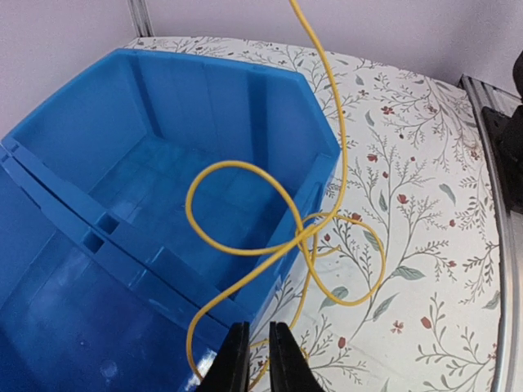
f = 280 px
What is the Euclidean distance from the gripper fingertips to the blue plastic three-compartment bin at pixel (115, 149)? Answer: About 26.4cm
